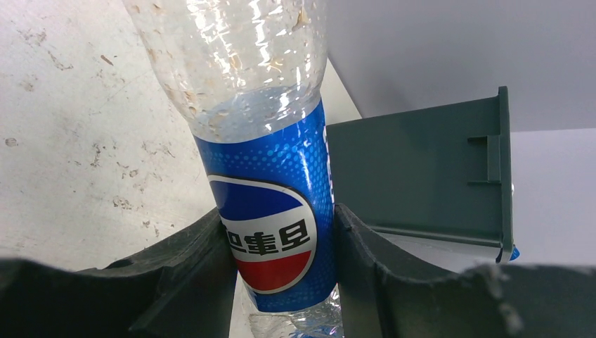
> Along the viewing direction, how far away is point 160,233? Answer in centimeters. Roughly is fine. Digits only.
34
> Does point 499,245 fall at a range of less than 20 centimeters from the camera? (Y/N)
N.
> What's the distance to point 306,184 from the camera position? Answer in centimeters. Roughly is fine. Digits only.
11
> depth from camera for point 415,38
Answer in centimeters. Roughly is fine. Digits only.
62
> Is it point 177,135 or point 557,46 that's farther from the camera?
point 557,46
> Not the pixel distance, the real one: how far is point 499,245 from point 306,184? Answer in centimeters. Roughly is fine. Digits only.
45
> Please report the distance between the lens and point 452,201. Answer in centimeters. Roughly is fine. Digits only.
48
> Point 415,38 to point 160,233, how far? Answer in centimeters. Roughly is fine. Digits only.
59
